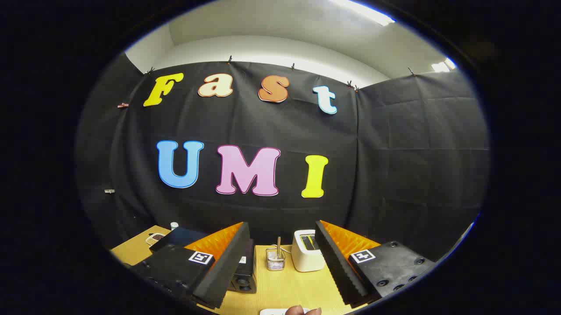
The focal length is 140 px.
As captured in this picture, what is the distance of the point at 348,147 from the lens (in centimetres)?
101.5

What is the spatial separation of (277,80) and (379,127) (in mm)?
866

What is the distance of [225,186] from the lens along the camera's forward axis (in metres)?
0.756

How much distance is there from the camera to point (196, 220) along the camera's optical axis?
69.1 centimetres

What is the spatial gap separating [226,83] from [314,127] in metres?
0.703

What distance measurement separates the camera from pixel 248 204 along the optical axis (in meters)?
0.785

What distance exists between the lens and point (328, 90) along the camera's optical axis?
1012mm

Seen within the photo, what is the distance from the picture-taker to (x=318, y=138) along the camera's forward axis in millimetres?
940

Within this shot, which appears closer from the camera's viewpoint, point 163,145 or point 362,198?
point 163,145

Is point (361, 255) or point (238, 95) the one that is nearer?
point (361, 255)

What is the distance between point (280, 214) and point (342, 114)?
971 mm

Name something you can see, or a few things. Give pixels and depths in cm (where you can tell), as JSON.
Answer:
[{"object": "white boxy toaster", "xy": [306, 250], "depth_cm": 42.7}, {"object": "pale yellow wooden tabletop", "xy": [280, 288]}, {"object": "small square black-and-white marker", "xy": [201, 257], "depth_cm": 5.8}, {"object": "black cloth wall", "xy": [394, 166], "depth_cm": 75.5}, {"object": "little white-capped bottle", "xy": [174, 225]}, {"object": "small clear wire-framed holder", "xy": [275, 259]}]

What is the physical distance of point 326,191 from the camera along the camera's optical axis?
929mm

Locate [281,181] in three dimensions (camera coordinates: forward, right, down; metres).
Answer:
(0.845, -0.018, 0.123)

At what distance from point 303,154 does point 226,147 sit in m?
0.467

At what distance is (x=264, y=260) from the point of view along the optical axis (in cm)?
51.3

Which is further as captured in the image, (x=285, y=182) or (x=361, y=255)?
(x=285, y=182)

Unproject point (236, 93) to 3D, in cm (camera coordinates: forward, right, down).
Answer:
(78.7, -31.0, -51.7)
